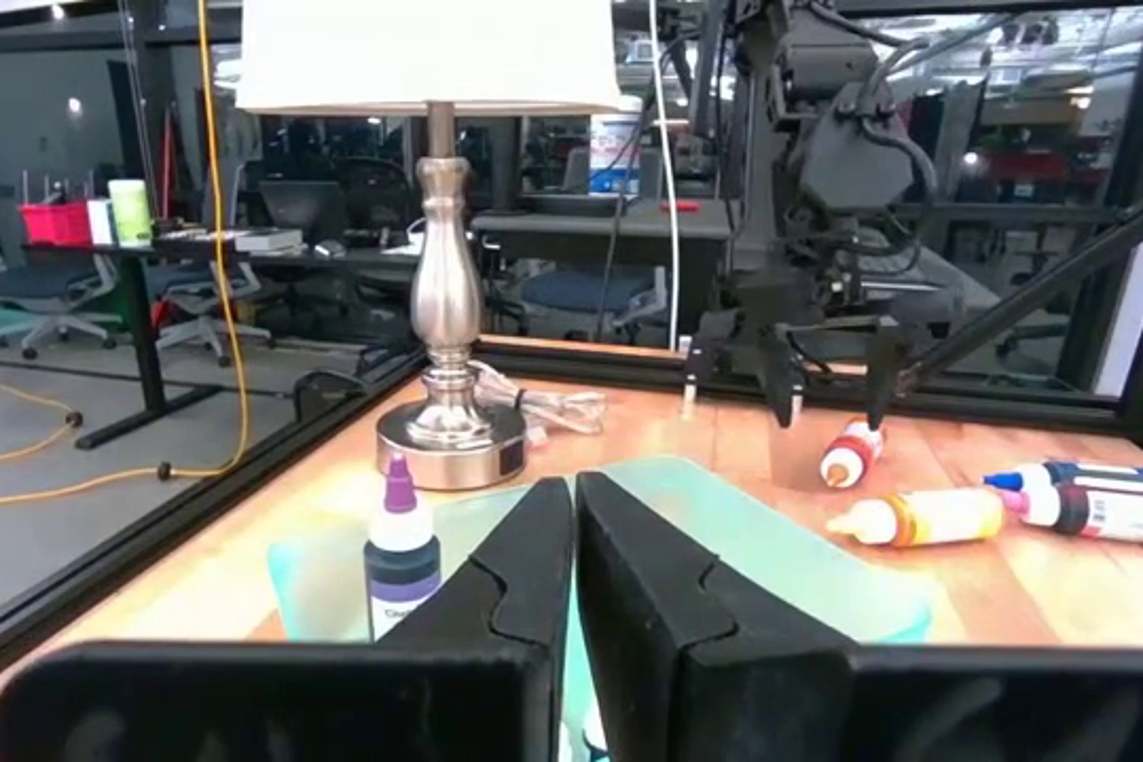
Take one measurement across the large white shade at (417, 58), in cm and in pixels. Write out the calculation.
Physical size ≈ 26.2 cm
Edges: (244, 58), (612, 58)
Apparent size = 612 − 244 = 368 px
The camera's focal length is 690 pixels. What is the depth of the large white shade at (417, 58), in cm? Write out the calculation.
Distance = focal length × physical size ÷ apparent size = 690 × 26.2 ÷ 368 = 49.1 cm
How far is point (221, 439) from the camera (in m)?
2.30
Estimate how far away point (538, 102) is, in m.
0.48
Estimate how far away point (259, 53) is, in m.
0.48
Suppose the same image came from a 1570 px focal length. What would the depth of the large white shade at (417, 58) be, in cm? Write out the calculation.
Distance = focal length × physical size ÷ apparent size = 1570 × 26.2 ÷ 368 = 111.8 cm
